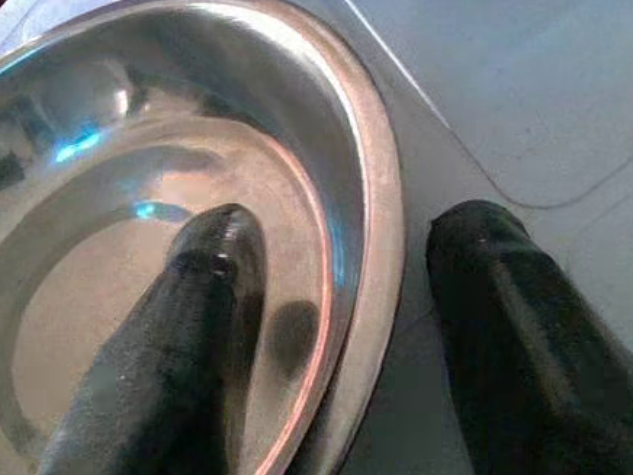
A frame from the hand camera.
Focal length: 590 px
Please tell me the depth of the spot at (150, 222) as seen from the camera.
6.0 in or so.
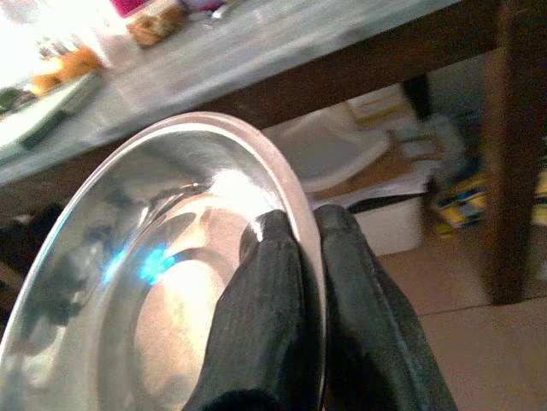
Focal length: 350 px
Please tell me the depth of the spot at (373, 184) as seen from the camera.
32.5 in or so.
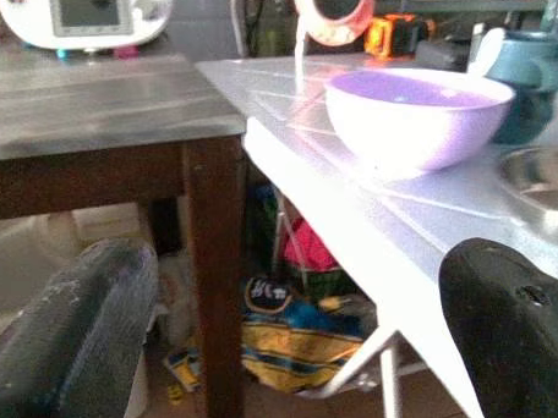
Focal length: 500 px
Please tell me the depth of the spot at (184, 336) as seen from the camera.
39.8 in or so.
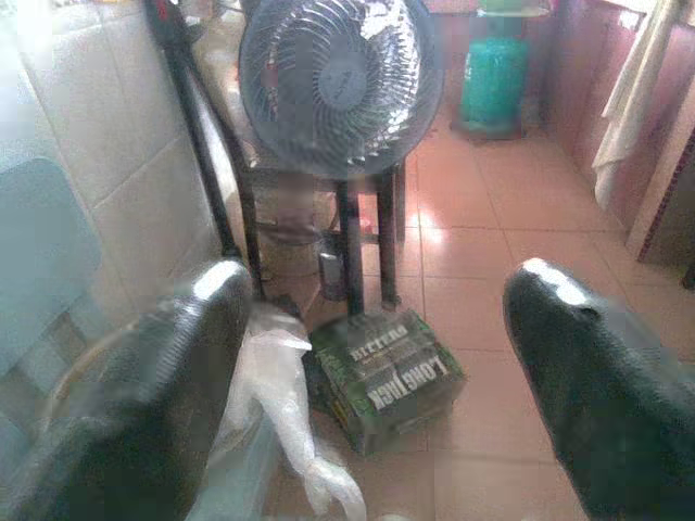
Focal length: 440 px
Please tell me the depth of the spot at (531, 307) as seen from the camera.
3.5 in or so.
